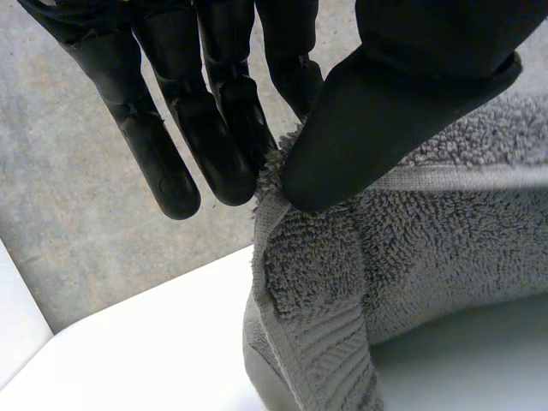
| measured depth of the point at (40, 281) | 60.2 centimetres |
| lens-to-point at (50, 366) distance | 46.3 centimetres |
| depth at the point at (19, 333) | 52.3 centimetres |
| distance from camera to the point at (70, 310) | 61.5 centimetres |
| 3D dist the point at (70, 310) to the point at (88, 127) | 33.7 centimetres |
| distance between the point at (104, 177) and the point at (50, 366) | 31.0 centimetres |
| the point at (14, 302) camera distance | 54.1 centimetres |
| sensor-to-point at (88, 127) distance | 59.3 centimetres |
